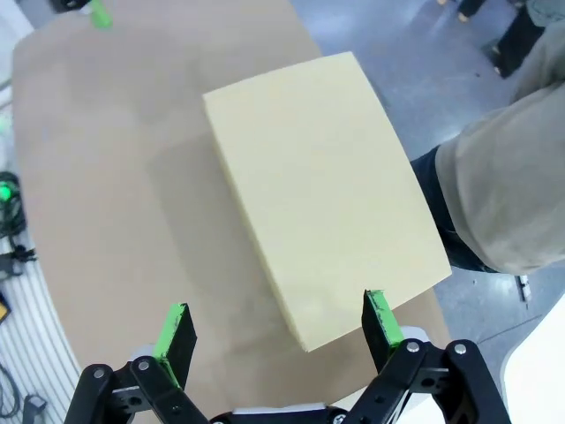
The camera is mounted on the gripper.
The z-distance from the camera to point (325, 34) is 156.8 cm.
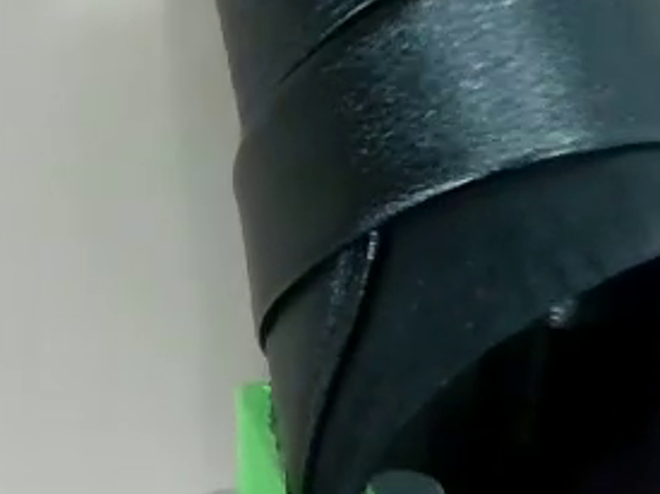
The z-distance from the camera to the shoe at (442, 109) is 9.3 cm.
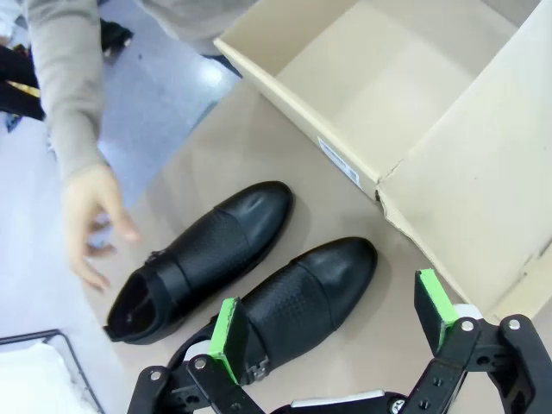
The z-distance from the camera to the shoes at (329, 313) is 29.8 cm.
